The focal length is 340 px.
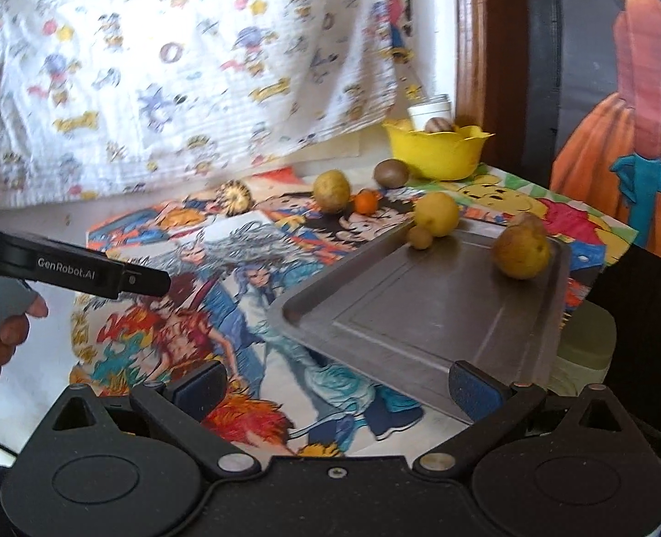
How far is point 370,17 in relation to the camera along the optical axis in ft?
1.746

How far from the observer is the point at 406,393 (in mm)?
179

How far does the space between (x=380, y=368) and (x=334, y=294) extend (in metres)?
0.103

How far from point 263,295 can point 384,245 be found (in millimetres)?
142

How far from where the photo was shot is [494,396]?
0.087m

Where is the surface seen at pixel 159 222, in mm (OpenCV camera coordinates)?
(-247, -68, 453)

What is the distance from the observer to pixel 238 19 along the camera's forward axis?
40.8 cm

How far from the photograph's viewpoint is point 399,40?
610mm

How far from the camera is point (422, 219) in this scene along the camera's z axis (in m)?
0.382

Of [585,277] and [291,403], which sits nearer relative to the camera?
[291,403]

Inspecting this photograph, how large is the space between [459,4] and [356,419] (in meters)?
0.812

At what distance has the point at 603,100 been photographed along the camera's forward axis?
53.9cm

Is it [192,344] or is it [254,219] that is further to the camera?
[254,219]

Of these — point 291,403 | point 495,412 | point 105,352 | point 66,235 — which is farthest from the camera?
point 66,235

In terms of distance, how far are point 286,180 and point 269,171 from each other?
37 millimetres

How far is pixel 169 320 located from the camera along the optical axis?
0.254 meters

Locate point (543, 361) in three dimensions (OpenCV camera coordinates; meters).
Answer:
(0.138, 0.059, 0.187)

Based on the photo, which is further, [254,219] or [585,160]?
[585,160]

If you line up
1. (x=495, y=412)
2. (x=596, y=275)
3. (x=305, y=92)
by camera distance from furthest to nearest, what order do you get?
(x=305, y=92) → (x=596, y=275) → (x=495, y=412)

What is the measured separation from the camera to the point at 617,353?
0.681m

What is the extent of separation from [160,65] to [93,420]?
49.5cm

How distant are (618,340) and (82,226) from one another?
1225 mm

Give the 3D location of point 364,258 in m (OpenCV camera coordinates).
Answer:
(0.033, -0.010, 0.336)
